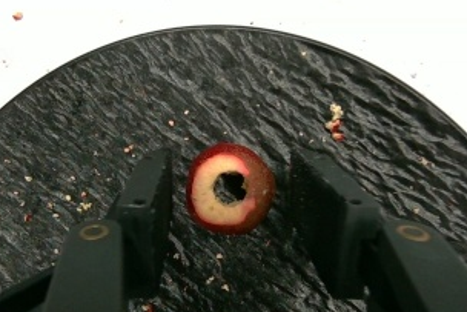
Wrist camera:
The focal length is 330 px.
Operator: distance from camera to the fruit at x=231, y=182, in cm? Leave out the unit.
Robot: 10.5
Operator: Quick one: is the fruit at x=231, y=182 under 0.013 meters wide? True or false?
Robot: false
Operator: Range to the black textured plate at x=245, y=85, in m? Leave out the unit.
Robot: 0.120
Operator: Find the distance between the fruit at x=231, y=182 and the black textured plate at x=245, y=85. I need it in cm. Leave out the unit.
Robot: 3.7
